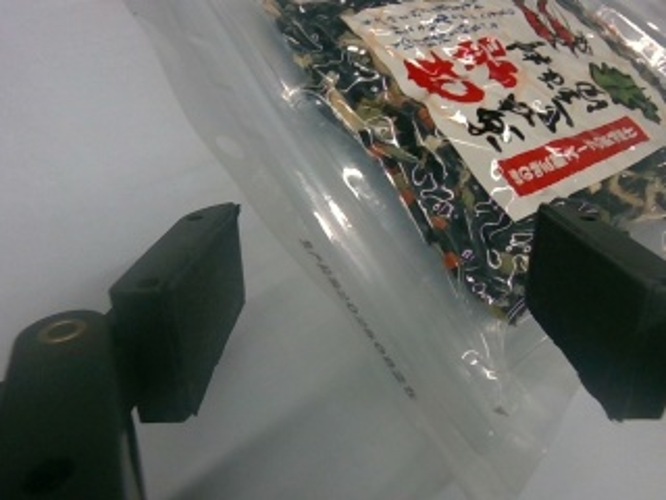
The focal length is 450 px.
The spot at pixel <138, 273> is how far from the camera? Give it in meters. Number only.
0.074

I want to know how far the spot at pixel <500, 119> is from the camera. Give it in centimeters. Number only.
15.2

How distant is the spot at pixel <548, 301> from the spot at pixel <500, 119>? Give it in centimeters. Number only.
8.1

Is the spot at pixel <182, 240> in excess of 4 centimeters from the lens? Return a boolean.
true

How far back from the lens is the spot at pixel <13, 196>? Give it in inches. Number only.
4.5

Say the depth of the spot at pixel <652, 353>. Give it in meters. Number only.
0.069

